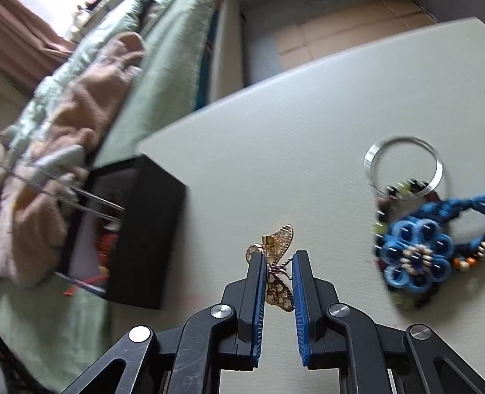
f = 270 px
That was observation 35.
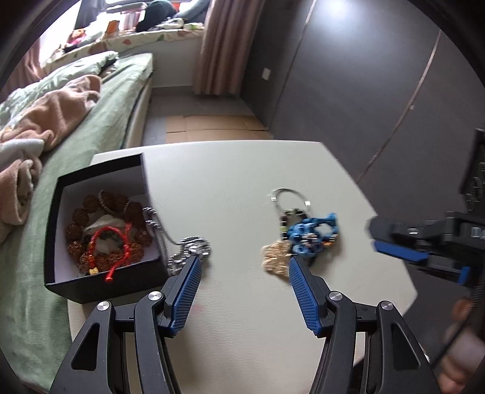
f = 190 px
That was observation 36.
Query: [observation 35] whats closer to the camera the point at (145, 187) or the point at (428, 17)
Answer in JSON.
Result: {"answer": "point at (145, 187)"}
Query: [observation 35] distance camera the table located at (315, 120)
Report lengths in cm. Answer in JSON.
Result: {"answer_cm": 19.9}
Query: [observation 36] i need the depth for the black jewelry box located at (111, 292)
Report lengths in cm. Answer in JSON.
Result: {"answer_cm": 11.3}
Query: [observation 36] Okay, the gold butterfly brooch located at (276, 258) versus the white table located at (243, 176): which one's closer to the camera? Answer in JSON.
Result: {"answer": "gold butterfly brooch"}
